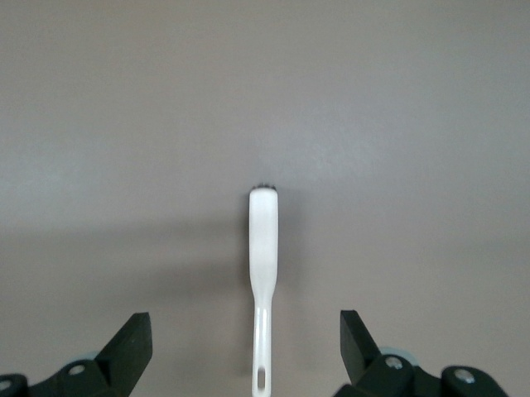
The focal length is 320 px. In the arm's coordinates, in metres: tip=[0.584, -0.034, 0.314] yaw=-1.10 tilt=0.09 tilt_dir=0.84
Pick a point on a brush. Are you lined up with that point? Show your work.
Brush: pixel (262, 248)
Where the gripper would land: (263, 237)
Offset right in the picture ≈ -0.001 m
Offset up in the picture ≈ -0.016 m
Picture right, in the arm's axes = (cos(yaw), sin(yaw)) = (cos(-1.10), sin(-1.10)) = (0.454, -0.891)
Picture up, in the arm's axes = (-sin(yaw), cos(yaw)) = (0.891, 0.454)
Move = offset right × picture right + offset up × picture up = -0.001 × (0.454, -0.891) + (-0.016) × (0.891, 0.454) = (-0.015, -0.006) m
Target = tip + move = (0.584, -0.034) + (-0.015, -0.006) = (0.569, -0.040) m
Length of the move = √((-0.015)² + (-0.006)²) = 0.016 m
Lined up (within 0.02 m)? 0.016 < 0.02, so yes
